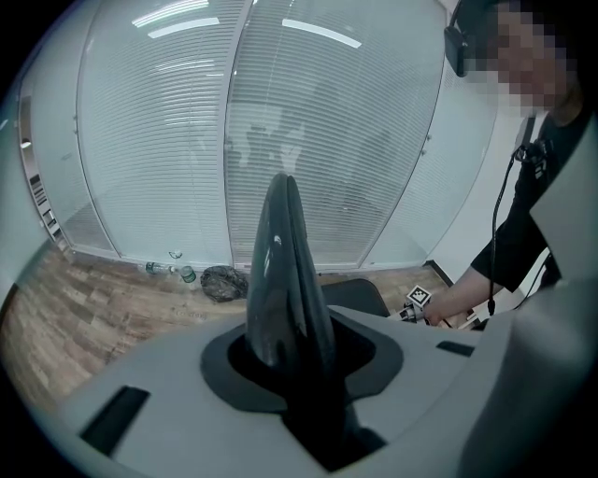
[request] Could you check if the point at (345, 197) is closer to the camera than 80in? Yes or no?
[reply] yes
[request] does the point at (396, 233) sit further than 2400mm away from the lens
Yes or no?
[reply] no
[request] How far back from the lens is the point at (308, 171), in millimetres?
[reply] 694mm or so.
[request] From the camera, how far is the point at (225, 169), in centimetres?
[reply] 60.3cm.
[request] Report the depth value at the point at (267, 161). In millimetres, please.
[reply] I'd estimate 627mm.
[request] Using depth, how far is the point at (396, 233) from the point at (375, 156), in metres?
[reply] Around 0.740m.
